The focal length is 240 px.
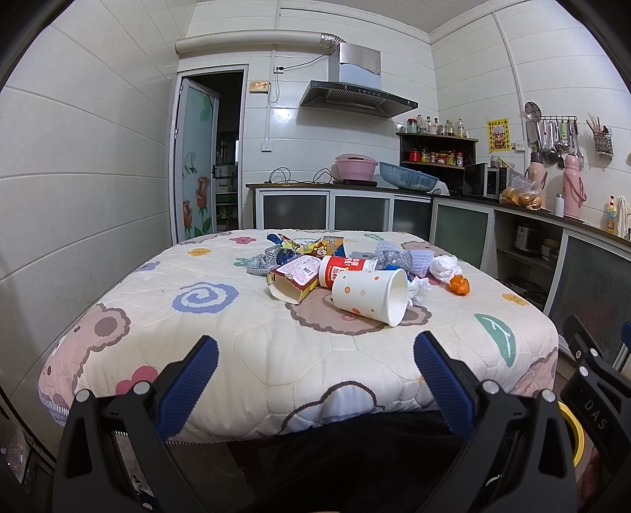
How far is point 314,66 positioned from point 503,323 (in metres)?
2.475

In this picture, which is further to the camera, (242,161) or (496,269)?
(242,161)

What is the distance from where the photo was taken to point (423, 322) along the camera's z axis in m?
0.292

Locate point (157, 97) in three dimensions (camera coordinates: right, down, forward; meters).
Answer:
(-1.255, -1.372, 1.256)

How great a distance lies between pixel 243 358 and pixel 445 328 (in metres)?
0.242

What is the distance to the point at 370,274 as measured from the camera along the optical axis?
28.8cm

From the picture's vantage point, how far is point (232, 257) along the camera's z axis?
552 mm

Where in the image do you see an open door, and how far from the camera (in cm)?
[196, 166], 213.3 cm

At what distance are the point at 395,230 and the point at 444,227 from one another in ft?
1.305

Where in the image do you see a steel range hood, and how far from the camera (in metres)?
(356, 96), 1.593 metres

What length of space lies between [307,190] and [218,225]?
1.988 metres

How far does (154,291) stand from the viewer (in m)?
0.340

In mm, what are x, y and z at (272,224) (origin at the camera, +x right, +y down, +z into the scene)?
(-285, -301, 1601)

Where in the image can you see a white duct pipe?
[252,41]

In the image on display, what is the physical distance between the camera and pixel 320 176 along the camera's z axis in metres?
2.062

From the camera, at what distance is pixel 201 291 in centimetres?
36.1

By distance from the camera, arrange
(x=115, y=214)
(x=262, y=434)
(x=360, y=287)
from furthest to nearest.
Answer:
1. (x=115, y=214)
2. (x=360, y=287)
3. (x=262, y=434)

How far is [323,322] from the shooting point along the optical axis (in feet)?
0.963

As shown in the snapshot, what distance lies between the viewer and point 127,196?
3.872ft

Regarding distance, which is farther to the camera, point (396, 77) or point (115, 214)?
point (396, 77)
